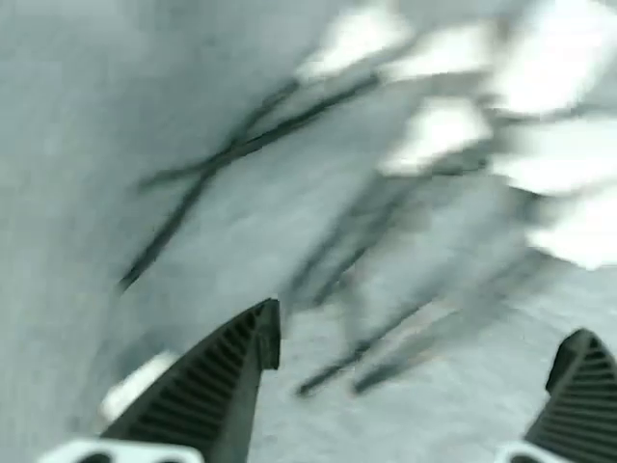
The z-distance from the camera to the point at [442, 430] is 211 mm.
The camera is separated from the point at [344, 237] by 213 mm.
From the viewpoint of this photo, the point at [519, 138] is 202 mm away.
Relative to the camera, the point at [537, 301] sits at a depth of 210 mm.
From the lens, the point at [421, 93] is about 213 mm away.
In camera coordinates, the point at [233, 236] has a depth of 214 mm.
Looking through the camera, the point at [507, 371] is about 210 mm away.
The point at [233, 236] and the point at [442, 430] sit about 138 mm from each other.
